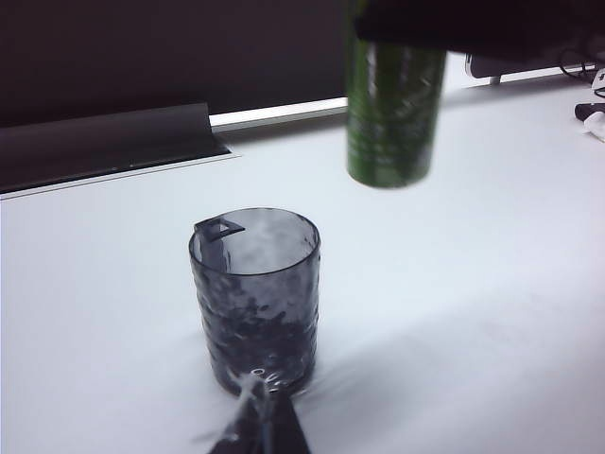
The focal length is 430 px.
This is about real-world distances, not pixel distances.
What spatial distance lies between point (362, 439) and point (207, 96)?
59.2cm

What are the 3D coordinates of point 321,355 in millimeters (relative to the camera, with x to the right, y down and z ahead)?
(8, 89, 300)

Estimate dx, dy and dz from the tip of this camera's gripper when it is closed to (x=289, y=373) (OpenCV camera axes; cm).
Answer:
(-0.4, 5.2, 17.1)

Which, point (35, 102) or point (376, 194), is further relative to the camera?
point (35, 102)

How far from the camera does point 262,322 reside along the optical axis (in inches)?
9.33

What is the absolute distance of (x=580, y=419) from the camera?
256 millimetres

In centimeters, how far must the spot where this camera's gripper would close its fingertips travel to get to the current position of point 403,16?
18.0

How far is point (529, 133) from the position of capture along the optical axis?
28.03 inches

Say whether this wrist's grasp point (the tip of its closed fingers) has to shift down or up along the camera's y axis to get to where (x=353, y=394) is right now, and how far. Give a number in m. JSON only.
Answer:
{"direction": "down", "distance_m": 0.068}

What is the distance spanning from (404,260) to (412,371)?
0.131 m

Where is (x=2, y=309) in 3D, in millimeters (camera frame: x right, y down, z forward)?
(-246, 65, 343)

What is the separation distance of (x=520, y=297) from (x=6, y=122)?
0.659 metres

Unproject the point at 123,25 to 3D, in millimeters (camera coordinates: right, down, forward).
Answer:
(-258, -280, 594)

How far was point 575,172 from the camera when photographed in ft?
1.889

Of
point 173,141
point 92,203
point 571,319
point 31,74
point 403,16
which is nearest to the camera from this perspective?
point 403,16

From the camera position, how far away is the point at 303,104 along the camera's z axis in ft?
2.658

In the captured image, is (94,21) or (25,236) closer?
(25,236)

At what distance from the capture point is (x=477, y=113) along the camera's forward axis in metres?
0.814

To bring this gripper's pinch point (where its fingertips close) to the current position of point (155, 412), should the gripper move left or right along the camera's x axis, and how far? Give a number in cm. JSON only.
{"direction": "left", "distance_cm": 8.5}

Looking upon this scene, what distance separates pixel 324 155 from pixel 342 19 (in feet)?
0.905

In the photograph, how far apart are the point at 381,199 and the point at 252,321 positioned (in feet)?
1.017

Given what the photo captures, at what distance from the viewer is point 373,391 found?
274 mm

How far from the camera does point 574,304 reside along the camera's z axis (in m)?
0.346

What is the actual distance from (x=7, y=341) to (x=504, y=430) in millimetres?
341

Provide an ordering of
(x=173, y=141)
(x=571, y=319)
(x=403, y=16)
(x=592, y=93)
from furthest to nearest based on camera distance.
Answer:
(x=592, y=93) > (x=173, y=141) > (x=571, y=319) > (x=403, y=16)

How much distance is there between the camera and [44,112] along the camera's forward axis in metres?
0.599

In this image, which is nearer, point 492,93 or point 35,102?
point 35,102
